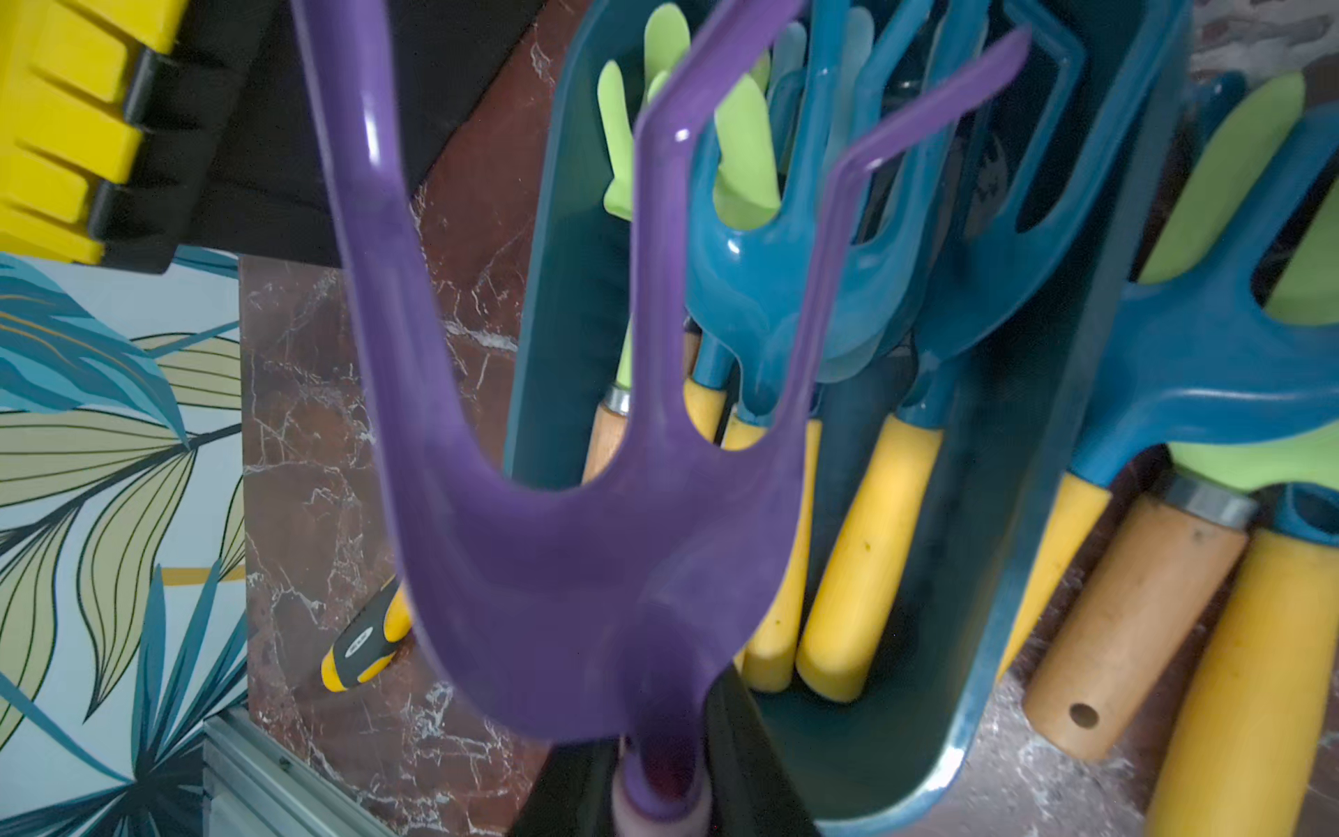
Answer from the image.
the yellow handle at [858, 591] measured length - 9.8 centimeters
range to the yellow handle at [858, 591] - 16.3 centimeters
